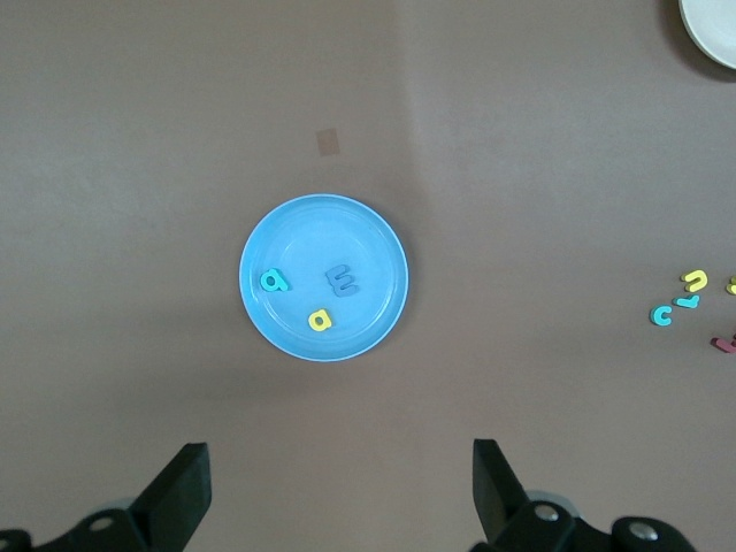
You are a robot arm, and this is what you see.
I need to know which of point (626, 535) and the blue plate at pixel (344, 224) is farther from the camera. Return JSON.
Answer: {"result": "blue plate at pixel (344, 224)"}
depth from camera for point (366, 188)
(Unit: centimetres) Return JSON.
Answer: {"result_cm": 53.0}
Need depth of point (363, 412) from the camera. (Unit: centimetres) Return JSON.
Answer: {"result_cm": 56.8}
